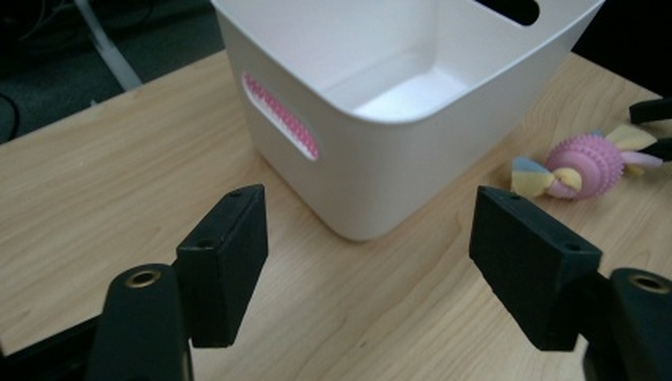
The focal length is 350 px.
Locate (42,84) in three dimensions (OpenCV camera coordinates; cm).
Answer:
(-109.6, -39.4, 127.1)

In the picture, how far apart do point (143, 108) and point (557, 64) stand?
1.258ft

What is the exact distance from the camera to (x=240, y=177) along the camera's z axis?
12.46 inches

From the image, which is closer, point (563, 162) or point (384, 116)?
point (563, 162)

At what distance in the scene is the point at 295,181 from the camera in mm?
274

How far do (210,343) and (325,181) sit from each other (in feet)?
0.523

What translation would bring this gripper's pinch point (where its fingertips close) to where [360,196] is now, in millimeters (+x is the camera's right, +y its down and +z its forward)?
(5, -4, 101)

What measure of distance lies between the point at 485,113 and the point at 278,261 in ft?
0.606

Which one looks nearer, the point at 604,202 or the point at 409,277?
the point at 409,277

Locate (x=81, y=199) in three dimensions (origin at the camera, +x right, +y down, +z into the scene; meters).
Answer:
(-0.220, 0.007, 0.295)

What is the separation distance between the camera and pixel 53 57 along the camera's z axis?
1.360m

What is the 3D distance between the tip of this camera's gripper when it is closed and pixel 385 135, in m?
0.062

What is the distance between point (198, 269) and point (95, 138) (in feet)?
1.128

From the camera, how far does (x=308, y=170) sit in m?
0.237

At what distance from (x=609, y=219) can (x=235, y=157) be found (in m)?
0.350

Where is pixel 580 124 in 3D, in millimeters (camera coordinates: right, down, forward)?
(271, -73, 378)

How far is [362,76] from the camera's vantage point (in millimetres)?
385

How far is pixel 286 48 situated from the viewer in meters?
0.304

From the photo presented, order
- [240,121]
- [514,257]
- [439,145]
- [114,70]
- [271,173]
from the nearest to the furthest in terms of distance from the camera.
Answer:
[514,257], [439,145], [271,173], [240,121], [114,70]

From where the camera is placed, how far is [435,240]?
0.951ft

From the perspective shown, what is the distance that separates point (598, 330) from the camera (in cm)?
6.3

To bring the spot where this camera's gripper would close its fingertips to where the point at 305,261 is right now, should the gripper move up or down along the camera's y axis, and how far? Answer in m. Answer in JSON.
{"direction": "down", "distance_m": 0.048}

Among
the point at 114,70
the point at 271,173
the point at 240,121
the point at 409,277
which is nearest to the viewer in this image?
the point at 409,277

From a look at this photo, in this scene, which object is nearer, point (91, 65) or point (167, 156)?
point (167, 156)

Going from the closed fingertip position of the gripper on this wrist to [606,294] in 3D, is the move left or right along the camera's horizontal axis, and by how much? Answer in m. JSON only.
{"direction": "right", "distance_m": 0.040}

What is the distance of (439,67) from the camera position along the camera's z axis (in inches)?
15.85

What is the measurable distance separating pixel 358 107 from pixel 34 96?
1442mm
